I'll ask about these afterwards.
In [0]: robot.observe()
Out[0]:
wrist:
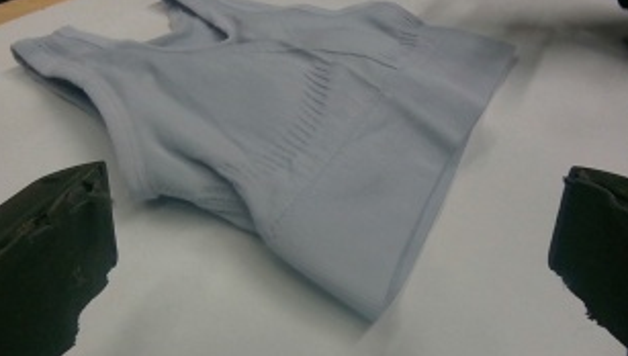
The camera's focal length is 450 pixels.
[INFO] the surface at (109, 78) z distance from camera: 0.260 metres
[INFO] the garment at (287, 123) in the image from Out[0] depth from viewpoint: 0.251 metres
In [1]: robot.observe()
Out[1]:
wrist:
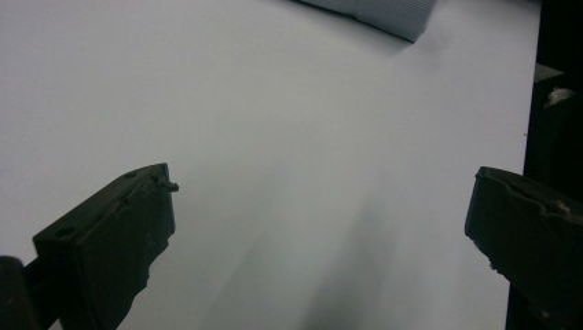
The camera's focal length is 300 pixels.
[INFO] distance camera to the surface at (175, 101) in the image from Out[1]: 0.182 metres
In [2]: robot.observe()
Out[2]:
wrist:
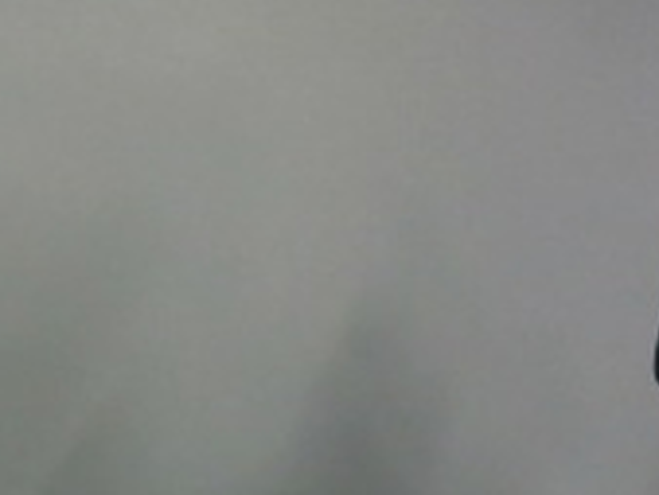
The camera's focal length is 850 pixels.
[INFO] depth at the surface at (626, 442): 0.169 metres
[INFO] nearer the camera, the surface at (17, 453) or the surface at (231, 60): the surface at (17, 453)
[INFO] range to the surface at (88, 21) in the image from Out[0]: 0.400 metres
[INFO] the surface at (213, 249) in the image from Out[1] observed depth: 0.135 metres
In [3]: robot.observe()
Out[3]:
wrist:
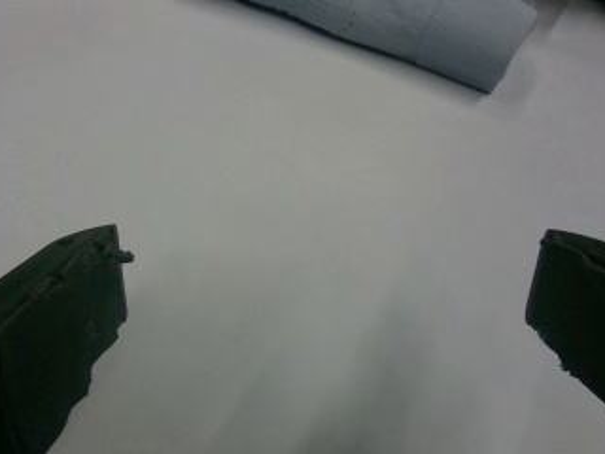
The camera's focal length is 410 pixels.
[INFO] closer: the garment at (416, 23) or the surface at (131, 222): the surface at (131, 222)
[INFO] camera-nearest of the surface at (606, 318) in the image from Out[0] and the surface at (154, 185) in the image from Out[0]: the surface at (606, 318) in the image from Out[0]
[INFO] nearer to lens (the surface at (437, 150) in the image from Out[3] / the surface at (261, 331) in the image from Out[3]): the surface at (261, 331) in the image from Out[3]
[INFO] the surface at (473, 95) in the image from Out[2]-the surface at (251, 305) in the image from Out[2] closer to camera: the surface at (251, 305) in the image from Out[2]
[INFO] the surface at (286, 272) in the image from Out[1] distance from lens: 0.133 metres
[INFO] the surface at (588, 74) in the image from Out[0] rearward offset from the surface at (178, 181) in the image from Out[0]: 0.153 metres
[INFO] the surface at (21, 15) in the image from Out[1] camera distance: 0.210 metres
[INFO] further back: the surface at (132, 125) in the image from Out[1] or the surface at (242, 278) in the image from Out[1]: the surface at (132, 125) in the image from Out[1]
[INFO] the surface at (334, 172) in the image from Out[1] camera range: 0.166 metres
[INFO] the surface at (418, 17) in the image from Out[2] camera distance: 0.218 metres
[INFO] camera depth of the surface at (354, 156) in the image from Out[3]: 0.221 metres
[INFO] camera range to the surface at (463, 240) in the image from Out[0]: 0.234 metres
